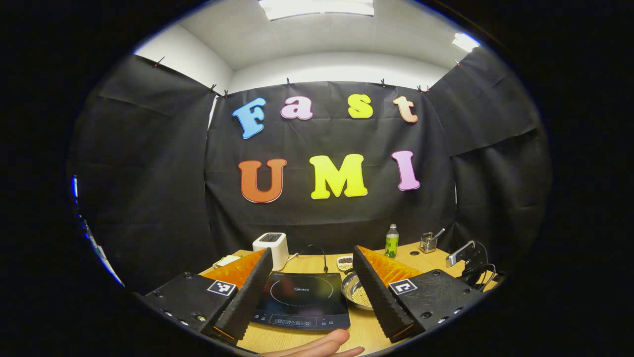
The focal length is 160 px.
Give me the range from the camera to the spot at pixel [345, 192]. I need it in mm. Just the number.
906
Say which is more distant from the camera: the spot at pixel [408, 238] or the spot at pixel [222, 142].
spot at pixel [222, 142]
How far is the spot at pixel [207, 205] away from the spot at pixel [389, 153] (mm)? Just the number.
1224
How much distance separates the camera from the spot at pixel [331, 101] (mm)? Just the number.
985
The spot at pixel [222, 142] to the spot at pixel [408, 238], how far (mm)? Just the number.
1391
Depth-wise, the spot at pixel [286, 87] or the spot at pixel [207, 205]: which comes first?
spot at pixel [207, 205]
depth from camera for the spot at pixel [389, 153]
I need it in mm. Just the number.
924
